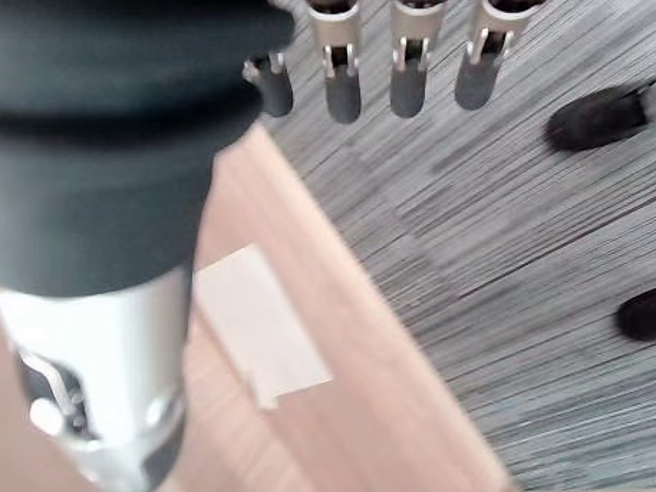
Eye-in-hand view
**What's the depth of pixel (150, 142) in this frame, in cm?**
From where the picture was taken, pixel (150, 142) is about 8.7 centimetres away.

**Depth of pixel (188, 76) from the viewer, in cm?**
The distance between the lens and pixel (188, 76) is 8.4 centimetres.

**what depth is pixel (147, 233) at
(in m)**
The z-distance from the camera to pixel (147, 233) is 0.107 metres.

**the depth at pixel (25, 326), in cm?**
From the viewpoint of this photo, pixel (25, 326) is 11.6 centimetres away.

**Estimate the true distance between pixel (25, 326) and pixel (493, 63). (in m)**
Pixel (25, 326) and pixel (493, 63) sit about 0.170 metres from each other.

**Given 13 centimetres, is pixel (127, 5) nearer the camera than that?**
yes

